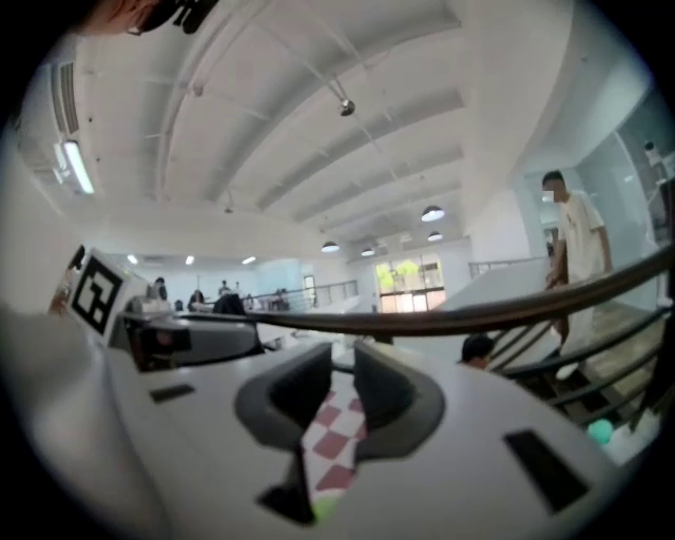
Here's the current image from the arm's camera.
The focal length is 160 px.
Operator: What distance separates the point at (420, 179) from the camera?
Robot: 432.8 cm.
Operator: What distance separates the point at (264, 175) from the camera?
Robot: 351.0 cm.
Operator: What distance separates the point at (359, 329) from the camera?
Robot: 54.9 cm.
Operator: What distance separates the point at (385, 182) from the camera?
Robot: 437.9 cm.
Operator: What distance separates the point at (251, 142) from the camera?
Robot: 232.0 cm.
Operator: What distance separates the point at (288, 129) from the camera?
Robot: 234.7 cm.
